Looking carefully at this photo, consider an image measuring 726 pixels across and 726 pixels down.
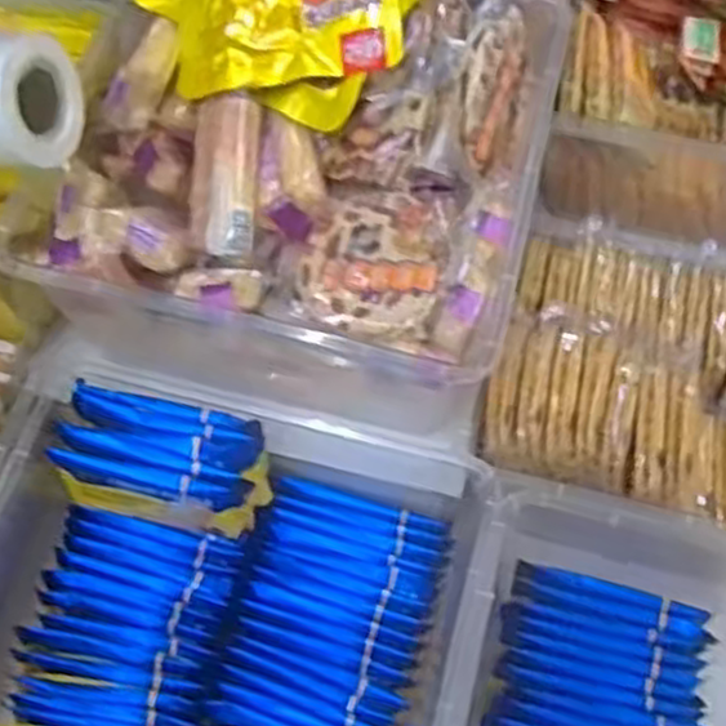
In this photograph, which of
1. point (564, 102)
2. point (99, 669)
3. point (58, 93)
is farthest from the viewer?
point (564, 102)

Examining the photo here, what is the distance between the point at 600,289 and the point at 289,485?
28.4 cm

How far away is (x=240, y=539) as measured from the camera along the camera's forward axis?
639mm

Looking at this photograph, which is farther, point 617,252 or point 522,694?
point 617,252

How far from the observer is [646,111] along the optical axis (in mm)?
778

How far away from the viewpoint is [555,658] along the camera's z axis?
603 millimetres

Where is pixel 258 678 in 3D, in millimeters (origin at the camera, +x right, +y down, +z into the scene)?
(-65, 198, 599)

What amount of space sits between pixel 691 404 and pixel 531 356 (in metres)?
0.105

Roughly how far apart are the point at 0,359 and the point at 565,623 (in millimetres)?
401

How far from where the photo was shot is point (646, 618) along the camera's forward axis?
2.012ft

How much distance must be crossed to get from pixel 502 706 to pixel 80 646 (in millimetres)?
271

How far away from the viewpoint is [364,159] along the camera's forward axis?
1.937 feet

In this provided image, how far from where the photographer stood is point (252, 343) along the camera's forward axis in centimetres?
58.5

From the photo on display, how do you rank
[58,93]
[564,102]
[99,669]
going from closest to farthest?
1. [58,93]
2. [99,669]
3. [564,102]

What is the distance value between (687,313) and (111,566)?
455 mm

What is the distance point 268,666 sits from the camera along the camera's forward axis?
23.69 inches

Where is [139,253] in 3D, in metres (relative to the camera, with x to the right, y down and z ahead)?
(-0.134, -0.066, 0.577)

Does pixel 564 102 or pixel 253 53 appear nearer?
pixel 253 53

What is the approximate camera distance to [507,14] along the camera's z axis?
1.907 ft

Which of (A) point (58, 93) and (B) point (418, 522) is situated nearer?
(A) point (58, 93)

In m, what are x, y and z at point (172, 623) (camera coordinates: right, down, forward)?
(-0.122, 0.167, 0.612)

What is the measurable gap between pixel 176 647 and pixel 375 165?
1.074 ft

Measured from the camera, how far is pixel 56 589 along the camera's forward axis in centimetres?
62.3
